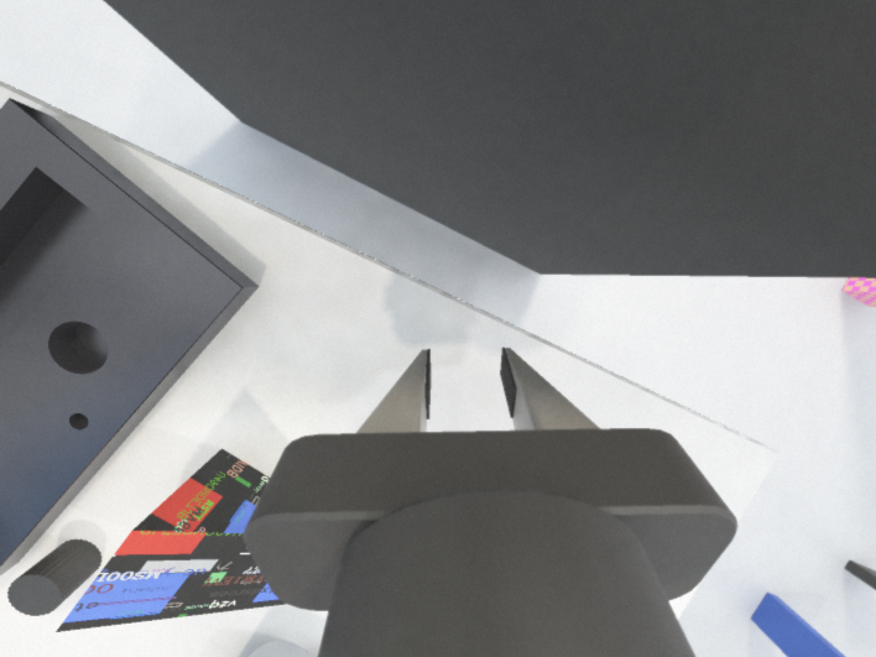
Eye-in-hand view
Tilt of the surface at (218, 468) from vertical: 0°
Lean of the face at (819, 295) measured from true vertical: 90°
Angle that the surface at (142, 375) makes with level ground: 0°
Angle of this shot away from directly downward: 10°
